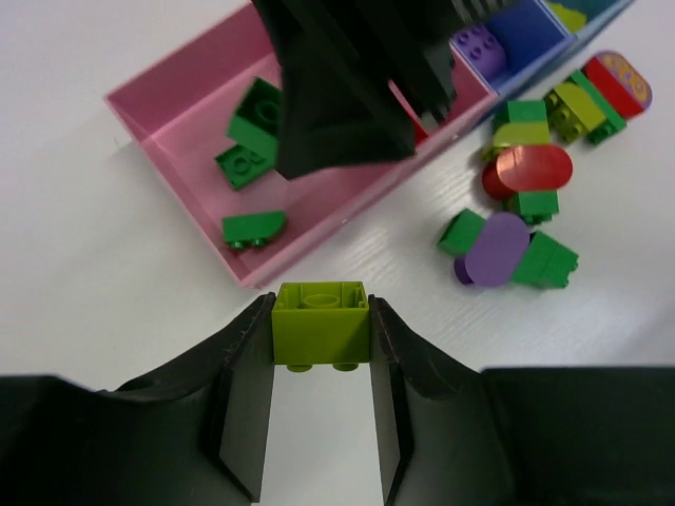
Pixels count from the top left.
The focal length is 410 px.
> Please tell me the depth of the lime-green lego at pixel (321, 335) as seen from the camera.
I'd estimate 133 millimetres.
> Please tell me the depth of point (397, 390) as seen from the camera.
I'd estimate 75 millimetres.
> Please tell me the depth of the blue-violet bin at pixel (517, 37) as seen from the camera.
I'd estimate 337 millimetres.
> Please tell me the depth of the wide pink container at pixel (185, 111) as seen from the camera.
I'd estimate 354 millimetres.
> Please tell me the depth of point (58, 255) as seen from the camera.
I'd estimate 340 millimetres.
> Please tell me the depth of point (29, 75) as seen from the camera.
I'd estimate 359 millimetres.
